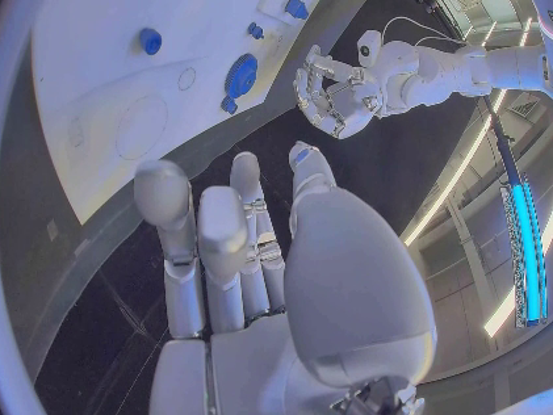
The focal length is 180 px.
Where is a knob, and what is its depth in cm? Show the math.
Position in the image: (239, 75)
Endpoints: (231, 98), (252, 55)
Apparent span = √((252 - 231)² + (98 - 55)²) = 48 px
True span ≈ 6.0 cm
Distance = focal length · true span / apparent span = 180 · 6.0 / 48 = 22.5 cm
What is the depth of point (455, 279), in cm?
216.9
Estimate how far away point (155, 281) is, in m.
0.57
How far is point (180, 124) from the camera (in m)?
0.19
